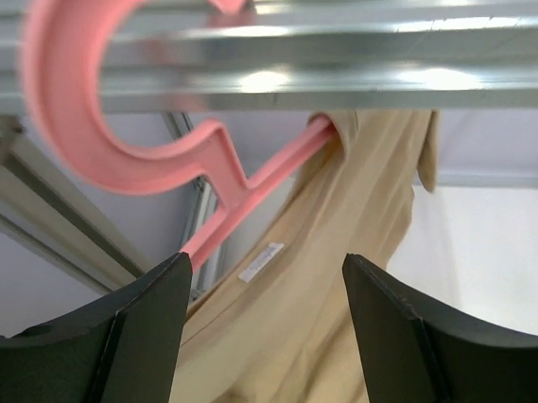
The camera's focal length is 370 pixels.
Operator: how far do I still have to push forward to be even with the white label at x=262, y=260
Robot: 4 cm
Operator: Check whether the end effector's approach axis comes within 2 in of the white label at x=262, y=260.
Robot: no
